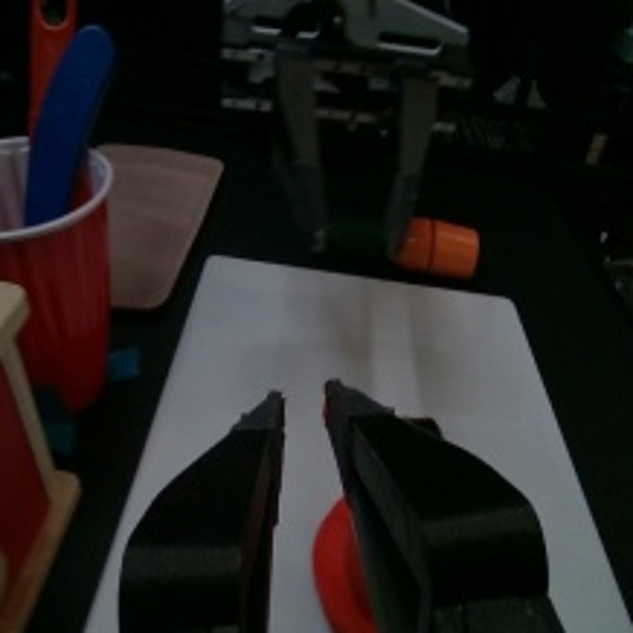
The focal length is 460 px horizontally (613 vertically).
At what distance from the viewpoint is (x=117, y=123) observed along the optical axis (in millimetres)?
551

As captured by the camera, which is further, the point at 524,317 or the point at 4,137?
the point at 4,137

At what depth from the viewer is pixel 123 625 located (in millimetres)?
68

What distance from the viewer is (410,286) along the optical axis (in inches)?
15.32

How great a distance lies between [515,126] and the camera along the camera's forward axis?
0.625 metres

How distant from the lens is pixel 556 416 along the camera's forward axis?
1.024 feet

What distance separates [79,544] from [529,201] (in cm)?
49.6

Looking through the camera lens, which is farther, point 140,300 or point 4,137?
point 4,137

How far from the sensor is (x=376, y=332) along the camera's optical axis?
1.139 ft

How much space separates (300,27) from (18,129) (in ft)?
1.475

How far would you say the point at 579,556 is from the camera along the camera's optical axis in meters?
0.248

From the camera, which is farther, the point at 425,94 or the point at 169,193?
the point at 169,193

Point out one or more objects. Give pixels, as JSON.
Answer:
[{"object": "red toy knife", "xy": [53, 18]}]

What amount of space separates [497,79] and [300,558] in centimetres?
59.8

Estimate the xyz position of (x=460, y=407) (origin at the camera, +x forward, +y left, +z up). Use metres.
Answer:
(0.308, -0.096, -0.046)

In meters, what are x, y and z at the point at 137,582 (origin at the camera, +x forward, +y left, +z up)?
(0.068, 0.028, -0.031)

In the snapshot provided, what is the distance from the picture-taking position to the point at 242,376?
306 mm

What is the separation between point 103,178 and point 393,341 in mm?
214
